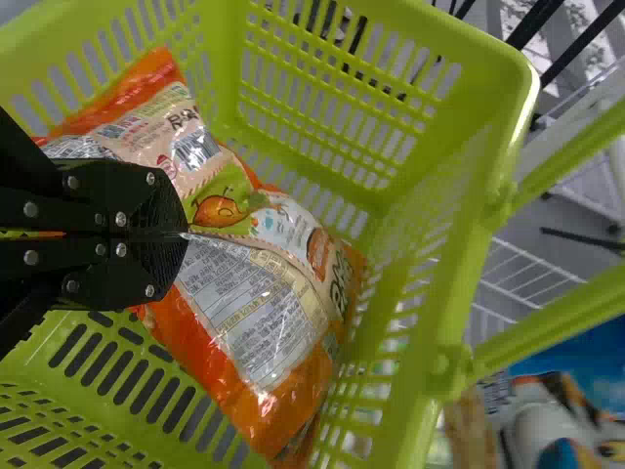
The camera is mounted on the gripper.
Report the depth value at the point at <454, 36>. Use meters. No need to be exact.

0.23 meters

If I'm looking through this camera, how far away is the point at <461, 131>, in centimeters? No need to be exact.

27 centimeters

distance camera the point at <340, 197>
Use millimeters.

379 millimeters

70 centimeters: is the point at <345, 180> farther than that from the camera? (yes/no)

no

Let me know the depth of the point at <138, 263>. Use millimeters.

133 millimeters

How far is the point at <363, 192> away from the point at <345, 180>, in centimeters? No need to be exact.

2 centimeters

